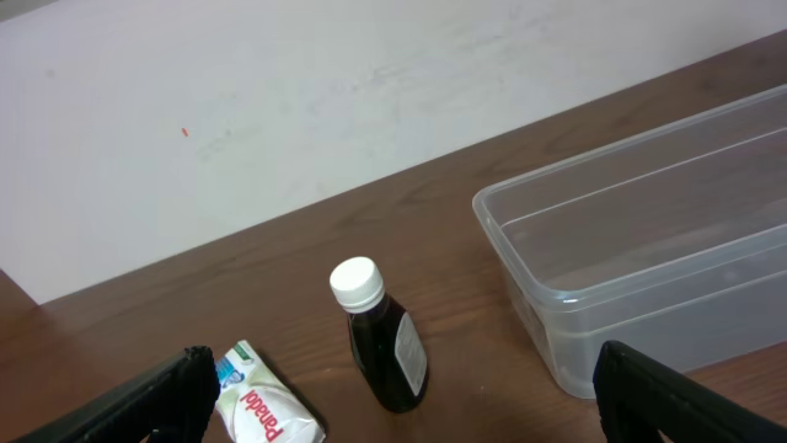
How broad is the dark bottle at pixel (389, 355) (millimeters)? That'd be about 44 millimeters.
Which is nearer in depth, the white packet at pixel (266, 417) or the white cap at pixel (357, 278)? The white cap is nearer the lens.
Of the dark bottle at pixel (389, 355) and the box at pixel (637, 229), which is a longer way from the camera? It would be the box.
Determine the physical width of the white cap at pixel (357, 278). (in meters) I'd say 0.029 meters.
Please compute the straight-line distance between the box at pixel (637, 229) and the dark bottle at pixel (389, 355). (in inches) My estimate is 9.4 inches.
